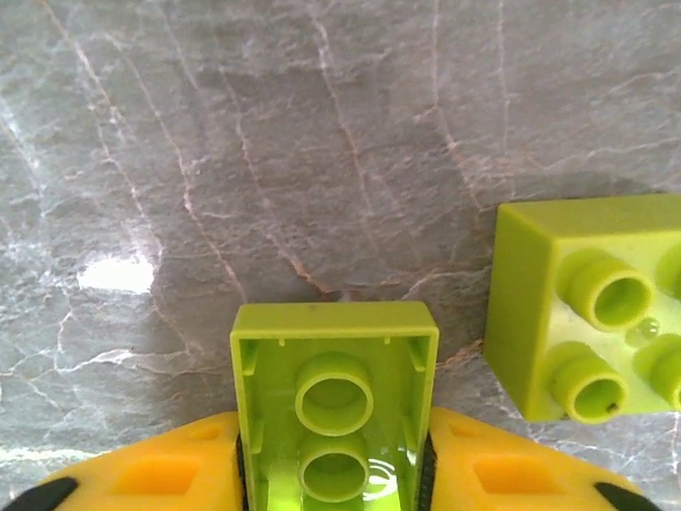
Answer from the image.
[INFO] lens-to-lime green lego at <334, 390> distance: 0.083 m
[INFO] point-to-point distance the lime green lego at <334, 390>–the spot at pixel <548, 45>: 0.066 m
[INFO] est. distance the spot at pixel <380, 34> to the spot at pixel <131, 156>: 0.042 m
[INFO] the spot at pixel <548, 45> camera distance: 0.070 m
